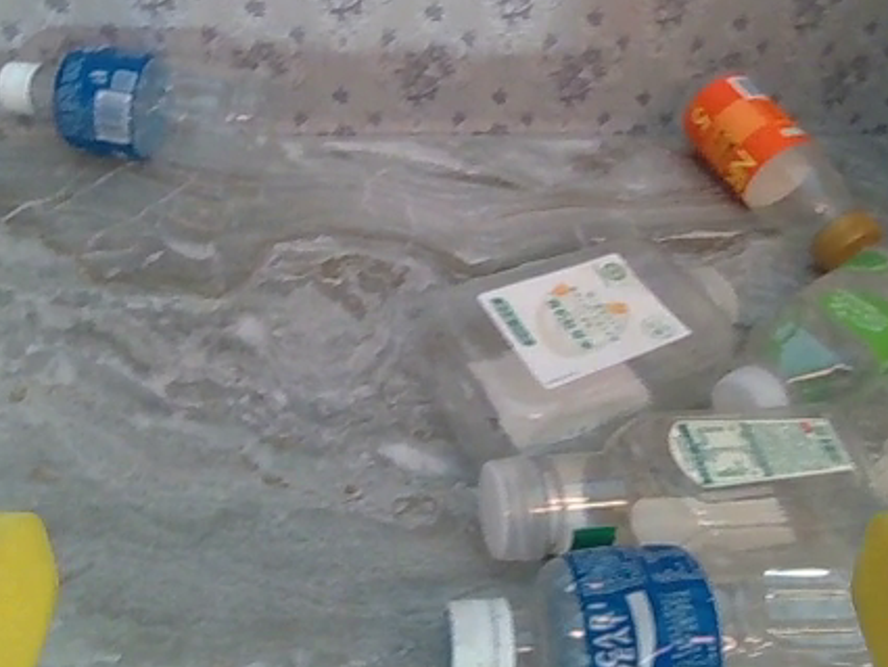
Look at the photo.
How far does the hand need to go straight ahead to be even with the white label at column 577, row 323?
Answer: 26.7 centimeters.
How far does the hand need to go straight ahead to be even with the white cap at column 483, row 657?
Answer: 11.9 centimeters.
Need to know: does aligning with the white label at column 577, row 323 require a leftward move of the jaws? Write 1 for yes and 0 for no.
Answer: 0
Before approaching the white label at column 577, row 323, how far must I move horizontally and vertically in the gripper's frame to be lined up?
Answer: Right: 6.0 centimeters, then down: 12.5 centimeters.
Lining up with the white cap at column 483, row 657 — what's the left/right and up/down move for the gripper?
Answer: Right: 1.2 centimeters, then down: 16.8 centimeters.
